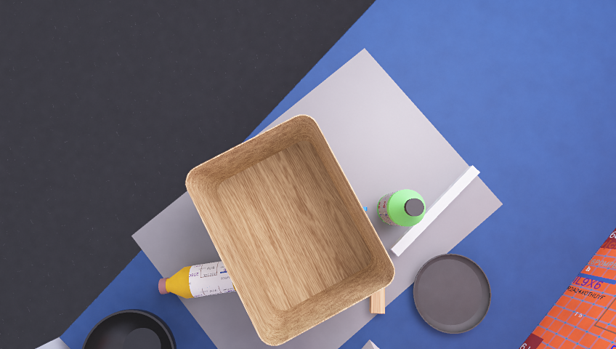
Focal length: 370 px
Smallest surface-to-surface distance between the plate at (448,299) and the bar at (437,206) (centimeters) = 4.8 cm
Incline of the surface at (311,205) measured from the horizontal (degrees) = 0 deg
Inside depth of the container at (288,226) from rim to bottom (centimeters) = 19.9 cm
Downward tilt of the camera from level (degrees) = 84 deg
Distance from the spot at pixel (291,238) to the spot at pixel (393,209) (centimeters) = 22.8 cm
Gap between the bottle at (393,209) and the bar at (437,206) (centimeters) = 1.8 cm
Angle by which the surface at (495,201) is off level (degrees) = 1 deg
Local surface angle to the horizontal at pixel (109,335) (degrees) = 42 deg
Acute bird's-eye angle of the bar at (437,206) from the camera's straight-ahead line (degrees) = 46 deg
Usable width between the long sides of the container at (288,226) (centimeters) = 22.5 cm
